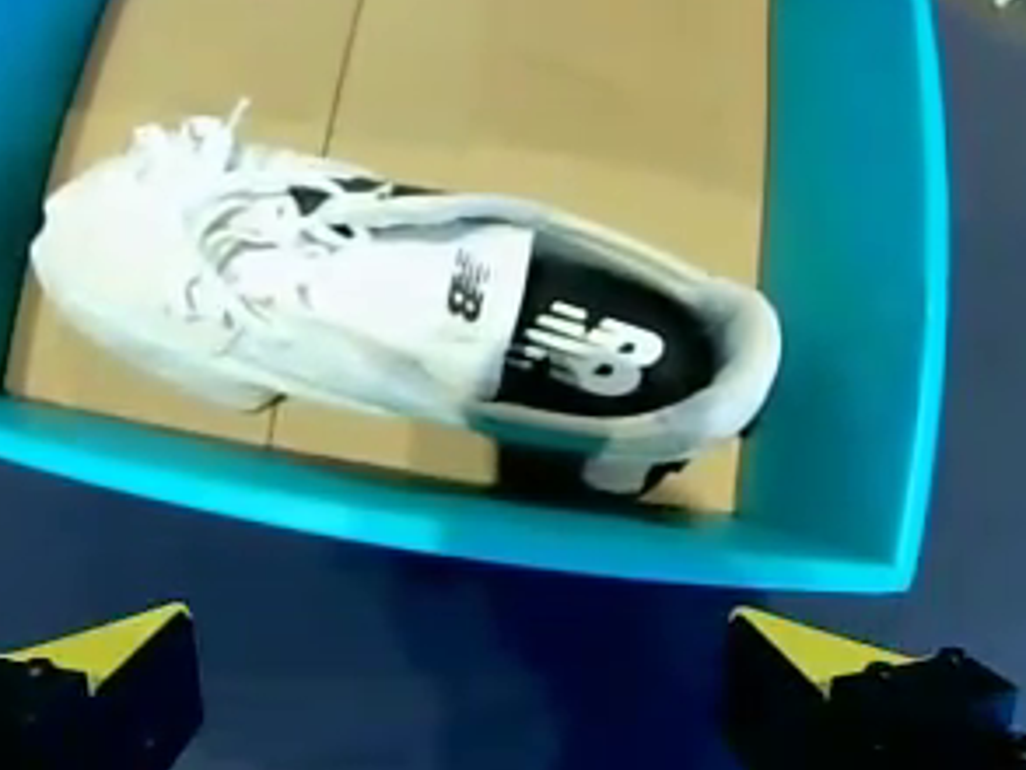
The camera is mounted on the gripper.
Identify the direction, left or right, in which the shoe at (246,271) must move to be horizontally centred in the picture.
Right
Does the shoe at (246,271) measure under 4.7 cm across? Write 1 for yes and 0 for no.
0
